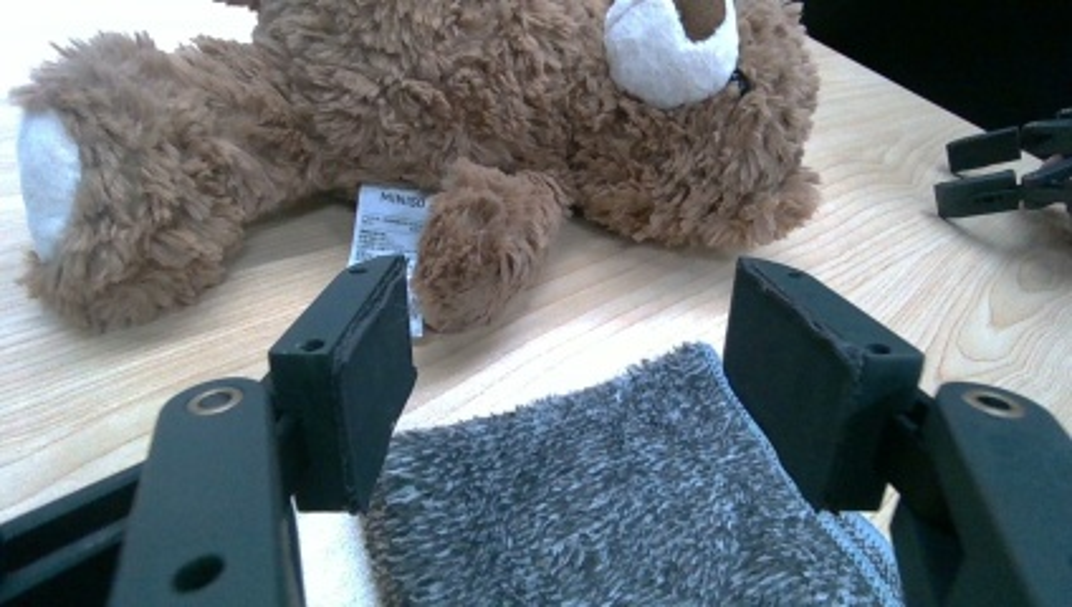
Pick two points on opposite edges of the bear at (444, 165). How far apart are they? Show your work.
Real span ≈ 26.3 cm
Edge pixels: (82, 165), (802, 165)
Span in the image = 802 - 82 = 720 px
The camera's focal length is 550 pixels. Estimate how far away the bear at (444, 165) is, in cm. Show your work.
Depth = focal length * real span / span in the image = 550 * 26.3 / 720 = 20.1 cm
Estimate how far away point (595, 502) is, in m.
0.160
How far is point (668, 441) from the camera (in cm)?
18.1
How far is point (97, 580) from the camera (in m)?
0.061
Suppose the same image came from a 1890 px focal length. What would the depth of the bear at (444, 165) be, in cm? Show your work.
Depth = focal length * real span / span in the image = 1890 * 26.3 / 720 = 69.0 cm
